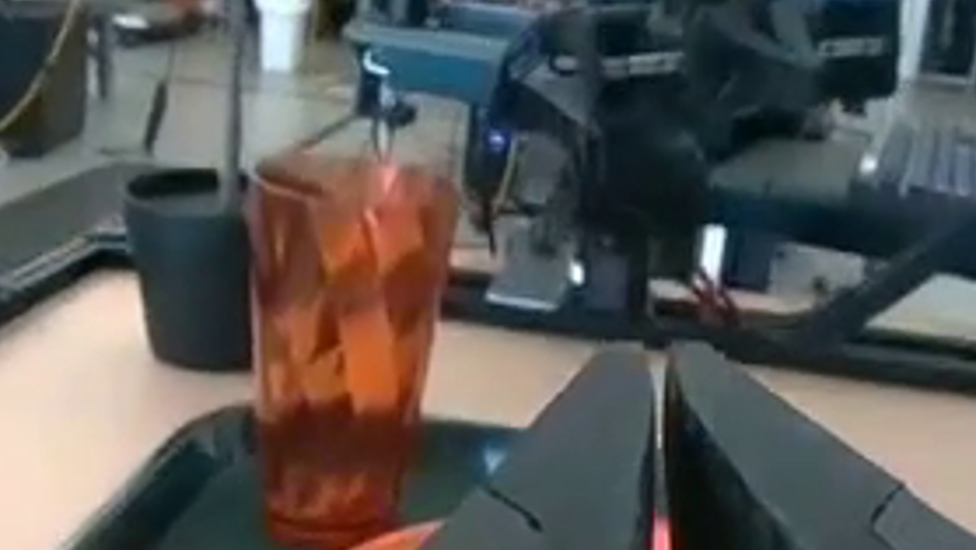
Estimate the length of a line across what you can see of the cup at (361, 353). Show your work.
Actual size ≈ 7.4 cm
Edges: (257, 353), (428, 353)
Size in pixels = 428 − 257 = 171 px
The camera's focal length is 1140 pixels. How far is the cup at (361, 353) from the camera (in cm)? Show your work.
Distance from the camera = focal length × actual size ÷ size in pixels = 1140 × 7.4 ÷ 171 = 49.3 cm
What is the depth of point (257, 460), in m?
0.515
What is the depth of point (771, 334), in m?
0.803
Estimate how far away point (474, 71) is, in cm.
130.4
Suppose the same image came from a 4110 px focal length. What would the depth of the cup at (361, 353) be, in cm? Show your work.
Distance from the camera = focal length × actual size ÷ size in pixels = 4110 × 7.4 ÷ 171 = 177.9 cm
